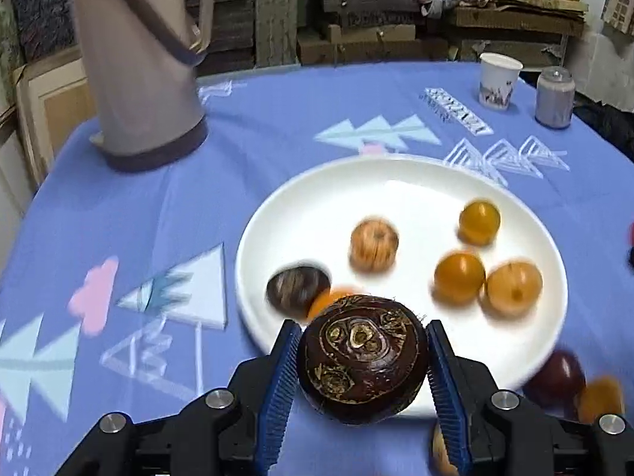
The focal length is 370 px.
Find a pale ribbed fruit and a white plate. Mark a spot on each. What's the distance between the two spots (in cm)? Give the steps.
Pale ribbed fruit: pixel (374, 245), depth ≈ 28.0 cm
White plate: pixel (404, 182), depth ≈ 36.6 cm
Offset in the image plane ≈ 6.9 cm
Depth offset = 36.6 - 28.0 = 8.6 cm
Straight-line distance = sqrt(offset in the image plane^2 + depth offset^2) = sqrt(6.9^2 + 8.6^2) = 11.0 cm
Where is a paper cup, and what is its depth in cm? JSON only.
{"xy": [499, 80], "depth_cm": 53.1}
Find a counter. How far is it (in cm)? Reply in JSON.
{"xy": [122, 200], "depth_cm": 37.2}
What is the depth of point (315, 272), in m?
0.263
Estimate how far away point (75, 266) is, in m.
0.290
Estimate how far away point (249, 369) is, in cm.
9.0
